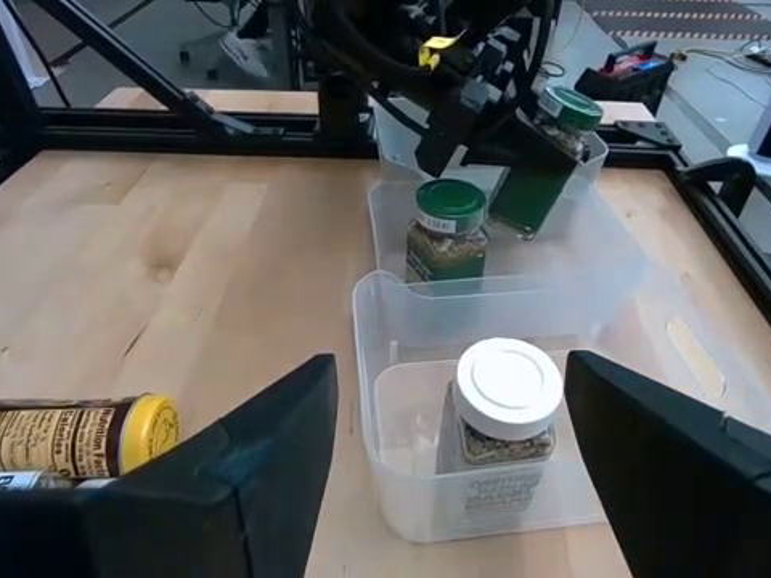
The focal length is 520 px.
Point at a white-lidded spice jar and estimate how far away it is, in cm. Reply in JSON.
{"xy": [506, 390], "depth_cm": 21.7}
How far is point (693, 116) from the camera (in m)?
3.057
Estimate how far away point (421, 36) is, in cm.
34.1
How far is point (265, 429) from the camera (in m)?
0.071
